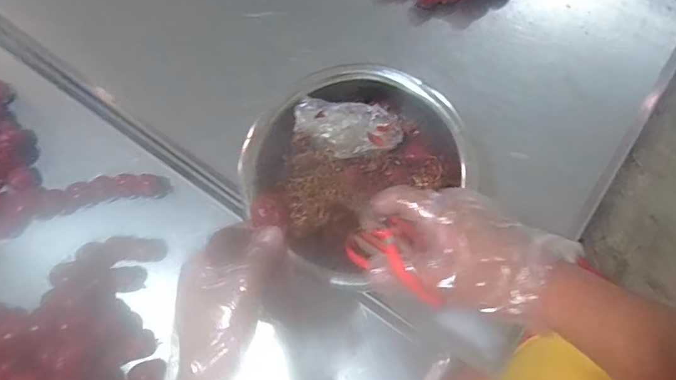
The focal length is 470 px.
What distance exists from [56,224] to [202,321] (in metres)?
0.395

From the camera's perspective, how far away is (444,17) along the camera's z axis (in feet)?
2.535

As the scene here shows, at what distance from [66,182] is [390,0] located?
0.575m

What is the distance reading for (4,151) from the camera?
2.231 ft

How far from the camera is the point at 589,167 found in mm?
686

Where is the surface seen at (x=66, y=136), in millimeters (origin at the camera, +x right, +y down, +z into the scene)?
(-404, -80, 727)

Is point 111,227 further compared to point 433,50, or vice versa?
point 433,50

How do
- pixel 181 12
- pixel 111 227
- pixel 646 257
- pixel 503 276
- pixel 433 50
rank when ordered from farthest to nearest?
pixel 646 257
pixel 181 12
pixel 433 50
pixel 111 227
pixel 503 276

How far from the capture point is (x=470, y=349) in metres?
0.588

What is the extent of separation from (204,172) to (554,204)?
0.526m

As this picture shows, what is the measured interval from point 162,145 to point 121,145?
55 mm

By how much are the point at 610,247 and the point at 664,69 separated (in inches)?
32.67

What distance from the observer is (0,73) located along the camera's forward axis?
78.0 cm

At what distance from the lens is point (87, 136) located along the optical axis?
720 mm

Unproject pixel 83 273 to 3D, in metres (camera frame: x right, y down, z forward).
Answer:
(-0.326, 0.107, 0.625)

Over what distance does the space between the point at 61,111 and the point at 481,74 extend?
2.160ft

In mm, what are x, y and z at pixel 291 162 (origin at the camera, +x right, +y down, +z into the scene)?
(-64, -38, 662)

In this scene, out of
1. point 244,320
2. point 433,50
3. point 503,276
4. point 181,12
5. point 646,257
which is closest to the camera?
point 503,276

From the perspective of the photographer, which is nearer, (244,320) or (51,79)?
(244,320)

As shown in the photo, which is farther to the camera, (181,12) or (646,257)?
(646,257)

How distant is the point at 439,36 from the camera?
763 mm

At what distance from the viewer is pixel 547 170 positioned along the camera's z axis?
0.702 metres

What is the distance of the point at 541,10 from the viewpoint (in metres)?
0.775
